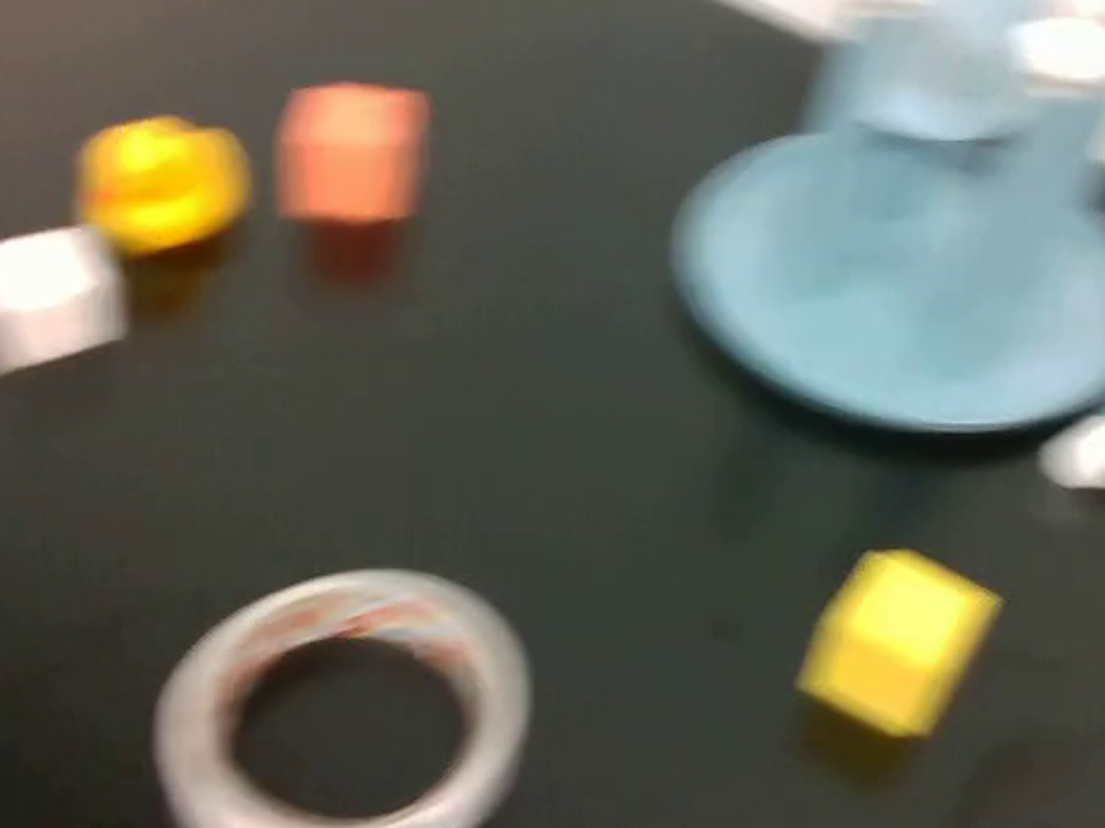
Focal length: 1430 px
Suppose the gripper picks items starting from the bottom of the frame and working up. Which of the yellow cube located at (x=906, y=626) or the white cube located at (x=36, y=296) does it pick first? The yellow cube
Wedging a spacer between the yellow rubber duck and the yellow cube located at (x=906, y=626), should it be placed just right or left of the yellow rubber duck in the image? Right
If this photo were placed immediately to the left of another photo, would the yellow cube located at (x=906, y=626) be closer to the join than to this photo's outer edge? Yes
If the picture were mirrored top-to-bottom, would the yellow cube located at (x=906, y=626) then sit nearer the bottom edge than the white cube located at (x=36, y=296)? No
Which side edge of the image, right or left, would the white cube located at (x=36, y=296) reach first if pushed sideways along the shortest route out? Left
